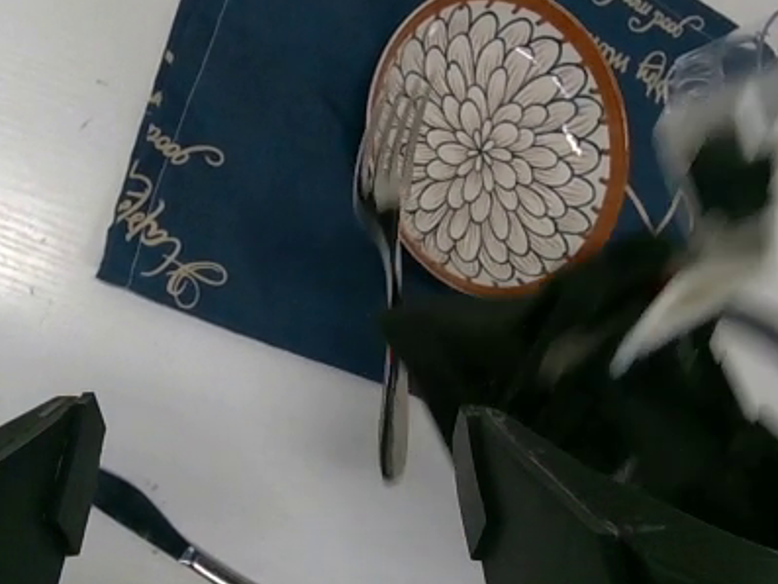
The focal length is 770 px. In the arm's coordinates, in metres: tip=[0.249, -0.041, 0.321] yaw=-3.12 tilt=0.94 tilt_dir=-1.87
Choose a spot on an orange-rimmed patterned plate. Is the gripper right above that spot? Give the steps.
Orange-rimmed patterned plate: pixel (500, 140)
Going straight down, the gripper lands at: (76, 356)
Offset right in the image ≈ 0.280 m
Offset up in the image ≈ 0.148 m
Image right, in the arm's axes = (cos(yaw), sin(yaw)) = (cos(-3.12), sin(-3.12)) = (-1.000, -0.022)
Image up, in the arm's axes = (-sin(yaw), cos(yaw)) = (0.022, -1.000)
Move = offset right × image right + offset up × image up = 0.280 × (-1.000, -0.022) + 0.148 × (0.022, -1.000) = (-0.277, -0.154) m
New position = tip + move = (0.249, -0.041) + (-0.277, -0.154) = (-0.028, -0.195) m
Length of the move = √((-0.277)² + (-0.154)²) = 0.317 m
Lined up (within 0.02 m)? 0.317 ≥ 0.02, so no
